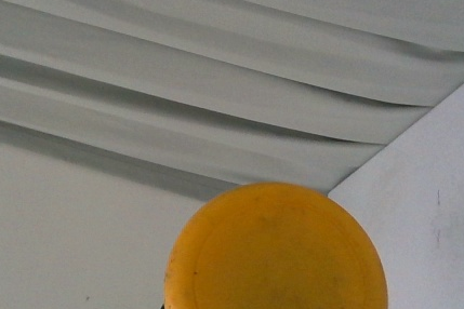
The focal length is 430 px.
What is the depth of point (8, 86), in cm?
71.0
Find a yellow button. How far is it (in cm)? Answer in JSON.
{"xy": [276, 294], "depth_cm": 6.8}
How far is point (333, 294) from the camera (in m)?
0.068
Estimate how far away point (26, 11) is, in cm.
52.3
